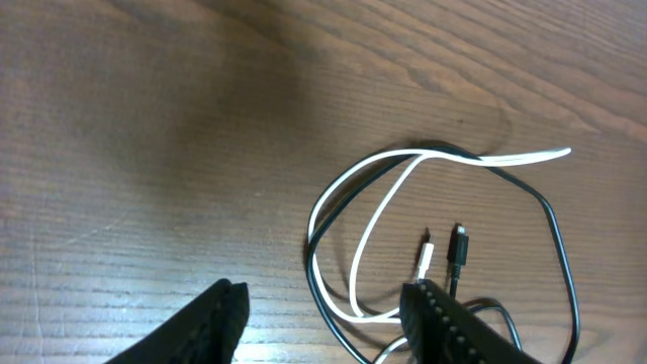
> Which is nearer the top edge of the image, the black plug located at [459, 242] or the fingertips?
The black plug located at [459, 242] is closer to the top edge than the fingertips.
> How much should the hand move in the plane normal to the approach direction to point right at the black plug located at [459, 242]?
You'd move 9.4 centimetres to the right and 6.6 centimetres down.
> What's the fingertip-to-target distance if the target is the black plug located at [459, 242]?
Estimated at 16.4 centimetres.
